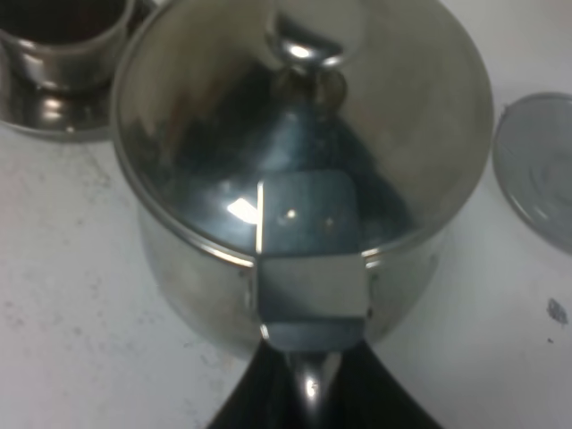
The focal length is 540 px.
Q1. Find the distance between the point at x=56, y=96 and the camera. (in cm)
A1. The camera is separated from the point at x=56, y=96 by 22.1 centimetres.

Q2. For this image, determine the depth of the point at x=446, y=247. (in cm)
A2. Looking through the camera, the point at x=446, y=247 is about 24.0 centimetres away.

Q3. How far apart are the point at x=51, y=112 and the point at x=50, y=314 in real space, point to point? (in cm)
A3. The distance from the point at x=51, y=112 to the point at x=50, y=314 is 8.1 centimetres.

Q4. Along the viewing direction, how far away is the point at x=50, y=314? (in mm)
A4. The estimated depth of the point at x=50, y=314 from the camera is 195 millimetres.

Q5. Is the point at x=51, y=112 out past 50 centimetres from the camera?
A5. no

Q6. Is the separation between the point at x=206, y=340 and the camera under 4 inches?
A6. no

